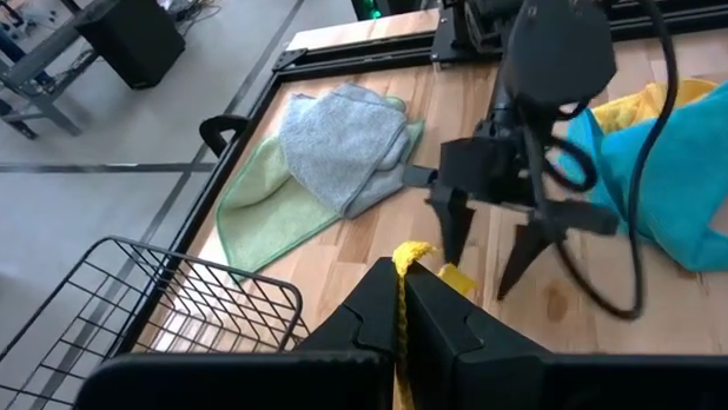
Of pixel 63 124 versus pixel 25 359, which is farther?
pixel 63 124

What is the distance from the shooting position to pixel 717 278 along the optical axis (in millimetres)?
322

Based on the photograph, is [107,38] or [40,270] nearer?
[40,270]

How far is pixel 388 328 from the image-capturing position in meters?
0.065

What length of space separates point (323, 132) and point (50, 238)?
8.787ft

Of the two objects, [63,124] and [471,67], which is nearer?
[471,67]

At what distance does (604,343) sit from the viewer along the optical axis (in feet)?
1.045

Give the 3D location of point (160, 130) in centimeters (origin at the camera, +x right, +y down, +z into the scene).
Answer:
(-148.4, -54.5, 279.2)

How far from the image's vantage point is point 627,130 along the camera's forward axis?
1.241ft

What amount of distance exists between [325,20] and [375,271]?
3.295 meters

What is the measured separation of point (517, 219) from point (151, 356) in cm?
42.7

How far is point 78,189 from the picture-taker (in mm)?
2653

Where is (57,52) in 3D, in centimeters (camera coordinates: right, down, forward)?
(-248.7, -123.6, 310.3)

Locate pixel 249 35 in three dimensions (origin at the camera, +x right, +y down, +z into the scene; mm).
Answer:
(-995, -1464, 3322)

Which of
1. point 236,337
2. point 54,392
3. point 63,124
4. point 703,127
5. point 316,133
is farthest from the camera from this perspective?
point 63,124

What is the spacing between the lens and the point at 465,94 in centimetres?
57.3

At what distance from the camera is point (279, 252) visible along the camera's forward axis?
492mm

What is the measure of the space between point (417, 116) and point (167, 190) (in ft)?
7.003

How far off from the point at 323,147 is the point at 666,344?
0.422 m

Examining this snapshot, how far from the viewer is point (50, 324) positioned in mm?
1909

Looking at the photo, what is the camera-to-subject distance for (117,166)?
2.666 meters

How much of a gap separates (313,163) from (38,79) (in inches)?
155.17

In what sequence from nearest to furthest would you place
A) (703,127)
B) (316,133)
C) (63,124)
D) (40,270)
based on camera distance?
1. (703,127)
2. (316,133)
3. (40,270)
4. (63,124)
